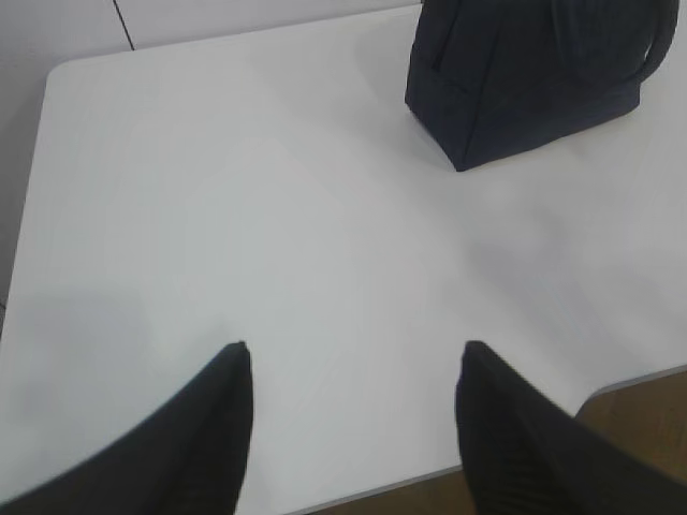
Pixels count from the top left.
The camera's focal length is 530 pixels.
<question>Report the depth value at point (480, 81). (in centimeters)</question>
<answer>About 45.5 centimeters from the camera.</answer>
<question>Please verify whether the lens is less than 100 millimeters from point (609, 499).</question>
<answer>Yes.</answer>
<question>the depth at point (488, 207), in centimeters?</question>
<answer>It's about 50.4 centimeters away.</answer>
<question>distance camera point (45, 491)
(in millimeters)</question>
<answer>Roughly 65 millimeters from the viewpoint.</answer>
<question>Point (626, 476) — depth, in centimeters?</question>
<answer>Around 6.9 centimeters.</answer>
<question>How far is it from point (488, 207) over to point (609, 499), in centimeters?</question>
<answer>~45.8 centimeters</answer>
